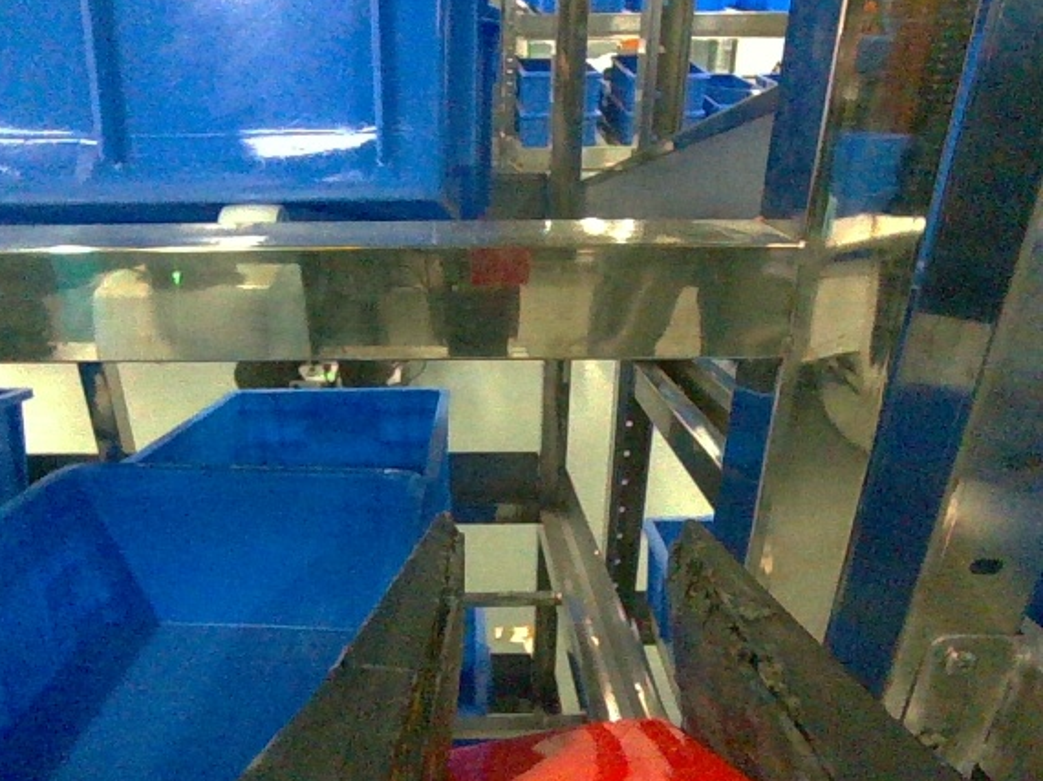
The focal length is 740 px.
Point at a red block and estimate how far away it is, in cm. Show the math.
Position in the image: (604, 770)
Endpoints: (447, 766), (732, 766)
Apparent size = 732 − 447 = 285 px
Actual size ≈ 2.9 cm
Depth = focal length × actual size / apparent size = 740 × 2.9 / 285 = 7.5 cm
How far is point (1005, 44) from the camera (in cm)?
19.4
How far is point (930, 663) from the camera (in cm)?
31.9
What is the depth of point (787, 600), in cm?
29.4
